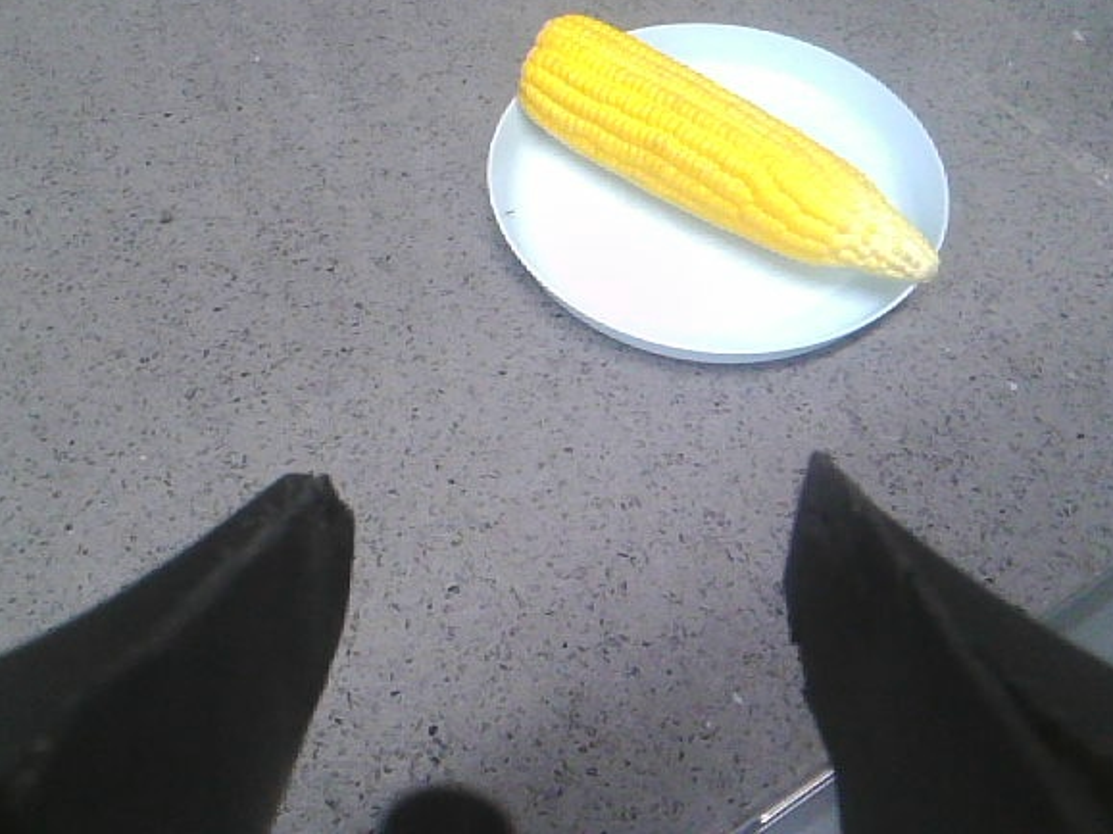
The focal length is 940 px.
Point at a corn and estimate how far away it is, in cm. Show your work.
Position in the image: (631, 108)
Opposite edges: (531, 52), (932, 277)
Span in pixels = √((932 - 531)² + (277 - 52)²) = 460 px
Physical span ≈ 17.8 cm
Depth = focal length × physical span / span in pixels = 940 × 17.8 / 460 = 36.4 cm
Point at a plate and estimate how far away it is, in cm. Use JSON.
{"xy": [666, 281], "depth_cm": 36.5}
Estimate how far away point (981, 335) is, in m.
0.356
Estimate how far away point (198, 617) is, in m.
0.083
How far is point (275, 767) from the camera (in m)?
0.099
